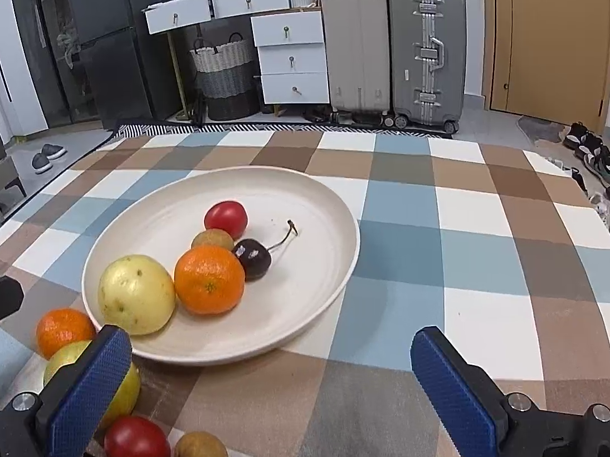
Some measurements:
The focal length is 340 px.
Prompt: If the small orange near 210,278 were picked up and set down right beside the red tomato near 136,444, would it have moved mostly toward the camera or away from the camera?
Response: toward the camera

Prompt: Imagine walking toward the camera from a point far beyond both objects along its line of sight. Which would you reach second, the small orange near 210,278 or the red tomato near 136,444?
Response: the red tomato

